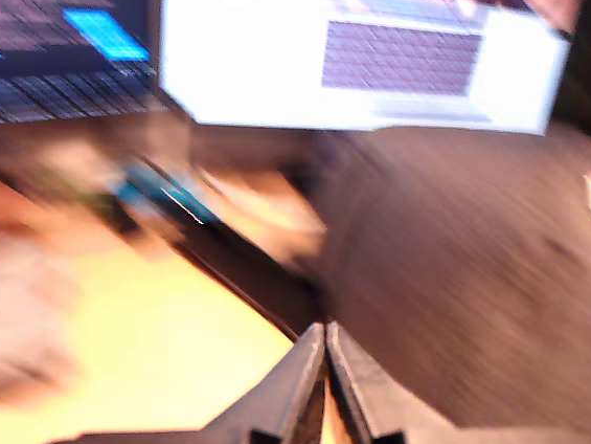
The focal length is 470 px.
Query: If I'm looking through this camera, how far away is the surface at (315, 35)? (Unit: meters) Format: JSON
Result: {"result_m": 0.585}
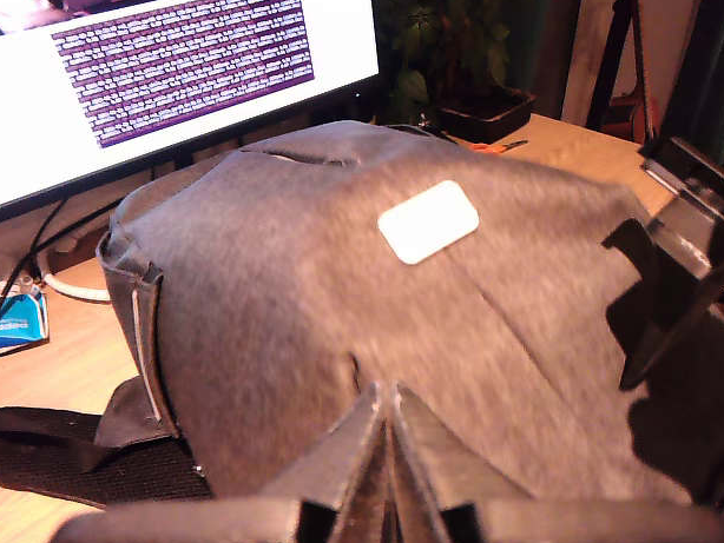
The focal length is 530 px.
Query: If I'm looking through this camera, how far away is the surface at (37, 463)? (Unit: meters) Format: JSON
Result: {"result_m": 0.420}
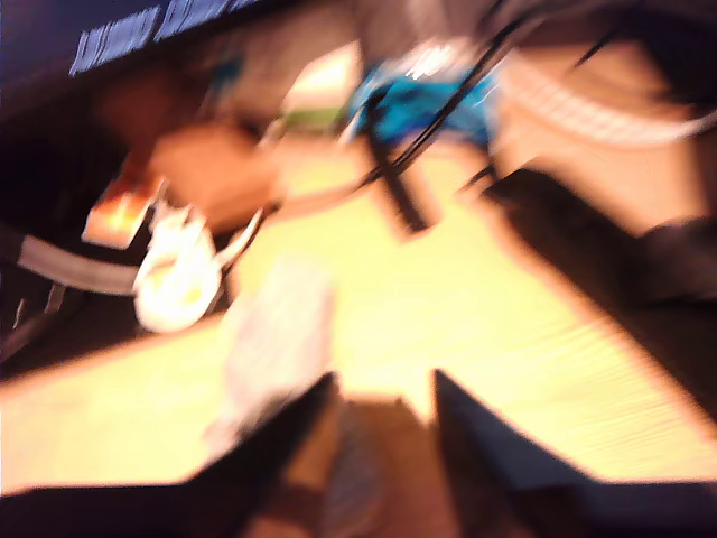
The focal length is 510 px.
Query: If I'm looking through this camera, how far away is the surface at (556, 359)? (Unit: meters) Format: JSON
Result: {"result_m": 0.300}
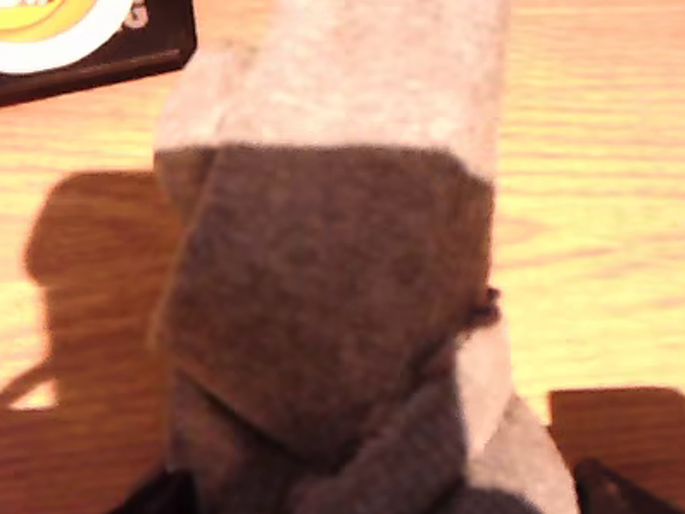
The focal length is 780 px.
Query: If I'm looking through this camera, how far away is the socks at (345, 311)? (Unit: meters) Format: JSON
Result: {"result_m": 0.120}
